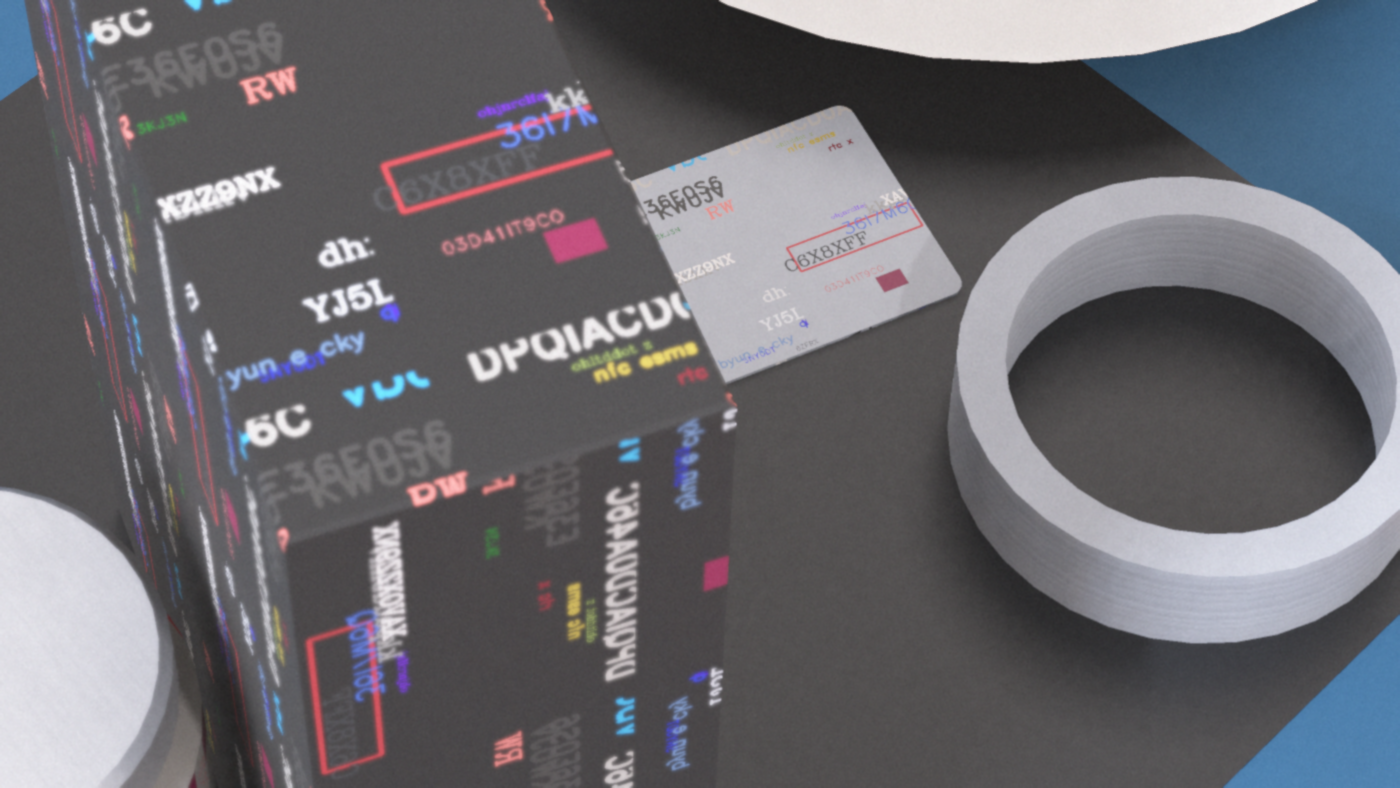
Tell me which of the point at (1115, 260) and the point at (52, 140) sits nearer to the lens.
point at (52, 140)
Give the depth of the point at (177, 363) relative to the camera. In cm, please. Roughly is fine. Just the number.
56
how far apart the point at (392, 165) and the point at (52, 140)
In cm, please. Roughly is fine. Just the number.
14
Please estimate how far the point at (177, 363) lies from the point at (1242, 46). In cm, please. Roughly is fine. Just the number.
33
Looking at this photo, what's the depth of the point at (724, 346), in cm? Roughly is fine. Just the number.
77
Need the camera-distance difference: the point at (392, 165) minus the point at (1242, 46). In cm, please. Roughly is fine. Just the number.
-29
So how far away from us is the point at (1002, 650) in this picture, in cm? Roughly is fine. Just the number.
74
